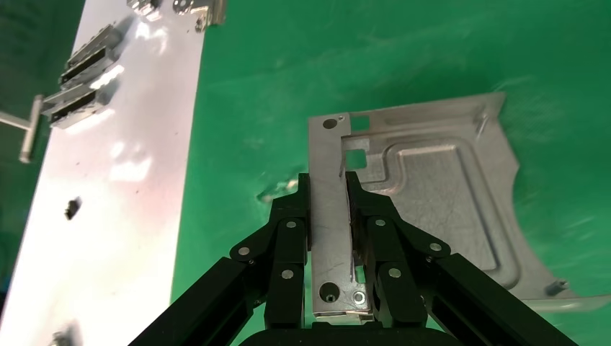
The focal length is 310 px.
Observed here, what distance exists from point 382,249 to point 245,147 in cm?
16.6

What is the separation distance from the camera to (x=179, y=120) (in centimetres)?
46.5

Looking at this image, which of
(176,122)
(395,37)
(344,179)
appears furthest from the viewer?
(176,122)

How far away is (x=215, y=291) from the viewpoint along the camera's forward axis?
0.09 m

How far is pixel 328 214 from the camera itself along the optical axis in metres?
0.15

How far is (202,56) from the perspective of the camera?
0.30m

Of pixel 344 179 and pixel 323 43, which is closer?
pixel 344 179

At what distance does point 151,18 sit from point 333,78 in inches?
18.73

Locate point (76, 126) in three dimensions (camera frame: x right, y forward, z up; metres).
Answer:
(-0.424, 0.592, 0.088)

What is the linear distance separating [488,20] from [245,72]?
7.21 inches

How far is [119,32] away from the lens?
590 mm

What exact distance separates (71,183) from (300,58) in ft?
1.72

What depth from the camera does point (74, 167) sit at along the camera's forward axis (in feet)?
1.85

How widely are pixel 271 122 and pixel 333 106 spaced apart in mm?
51

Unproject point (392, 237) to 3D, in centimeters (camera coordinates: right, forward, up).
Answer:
(3.3, 11.0, -2.3)

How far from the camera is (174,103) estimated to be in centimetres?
47.7

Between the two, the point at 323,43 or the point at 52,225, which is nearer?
the point at 323,43

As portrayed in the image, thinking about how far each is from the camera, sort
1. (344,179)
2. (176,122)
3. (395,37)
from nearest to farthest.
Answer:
(344,179)
(395,37)
(176,122)

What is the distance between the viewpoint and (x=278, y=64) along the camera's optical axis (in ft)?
0.85

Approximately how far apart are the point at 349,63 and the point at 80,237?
0.52 meters

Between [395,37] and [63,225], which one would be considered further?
[63,225]

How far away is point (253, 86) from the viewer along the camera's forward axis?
0.26 m

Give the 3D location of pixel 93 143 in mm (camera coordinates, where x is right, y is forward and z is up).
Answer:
(-367, 553, 52)
